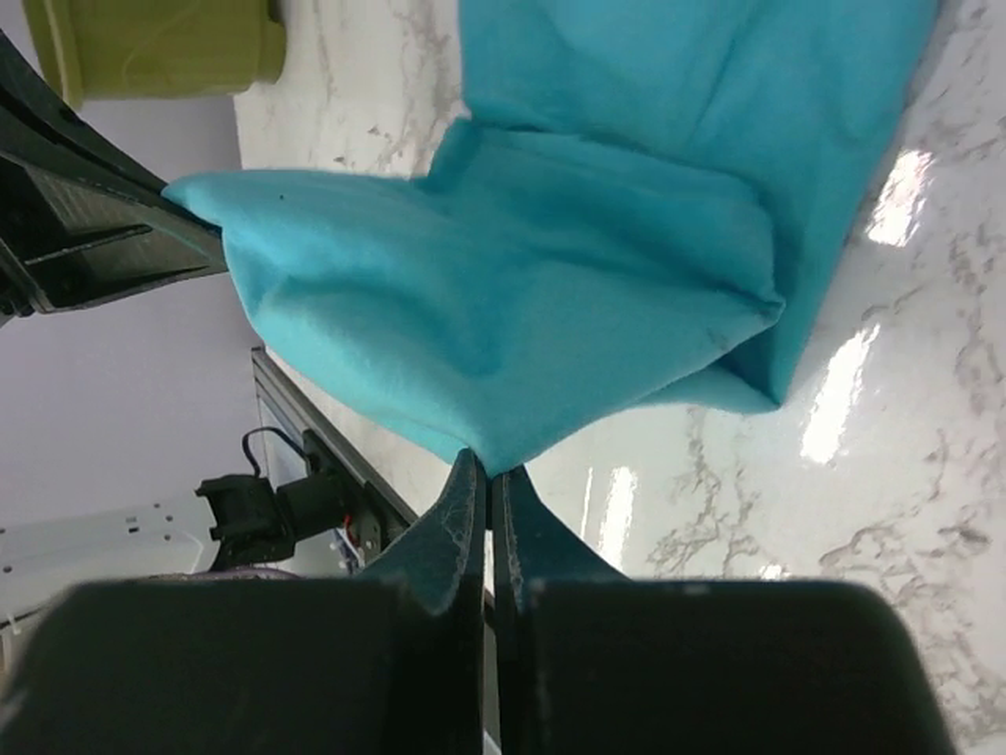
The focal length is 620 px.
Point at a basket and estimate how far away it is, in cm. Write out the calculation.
Location: (150, 44)
Edges: (38, 54), (285, 54)
Apparent span = 285 - 38 = 247 px
Real span: about 19.9 cm
Distance from the camera = focal length * real span / apparent span = 620 * 19.9 / 247 = 50.0 cm
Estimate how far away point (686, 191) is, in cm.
22.0
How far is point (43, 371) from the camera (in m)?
0.732
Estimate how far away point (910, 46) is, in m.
0.167
